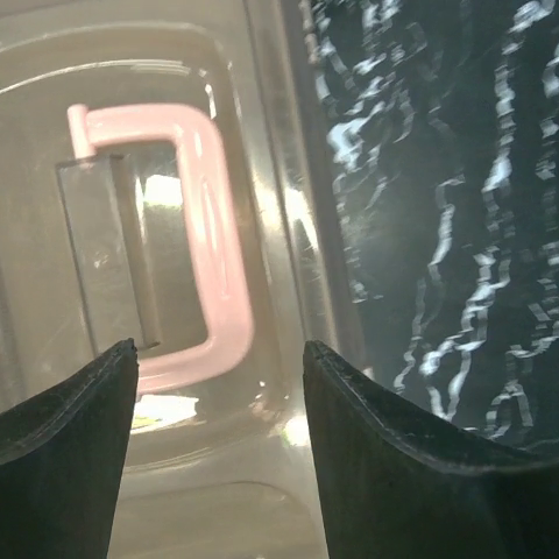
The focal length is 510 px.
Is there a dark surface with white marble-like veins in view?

Yes, a dark surface with white veins is visible.

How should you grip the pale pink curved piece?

Close gently around its straight bar.

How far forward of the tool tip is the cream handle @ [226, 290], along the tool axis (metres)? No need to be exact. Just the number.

0.05

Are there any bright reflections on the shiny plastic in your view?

Yes, several bright glare spots show on the plastic.

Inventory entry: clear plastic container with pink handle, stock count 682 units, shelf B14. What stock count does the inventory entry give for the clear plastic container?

The stock count is 682 units.

